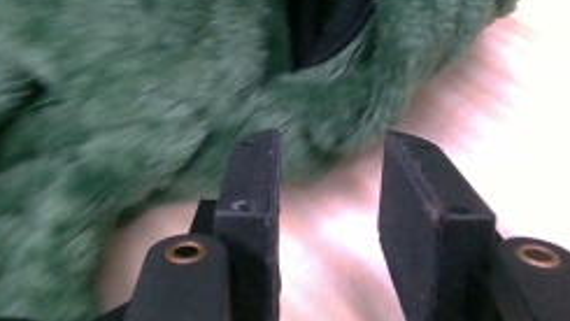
Which has the larger distance to the camera, the spot at pixel (x=57, y=59) or the spot at pixel (x=310, y=68)?
The spot at pixel (x=310, y=68).
What is the true 3D distance from the spot at pixel (x=5, y=175) to the spot at pixel (x=268, y=33), in centimetres?
7.2 cm.
Depth reading at the spot at pixel (x=371, y=240), in centimetres?
13.9 cm.
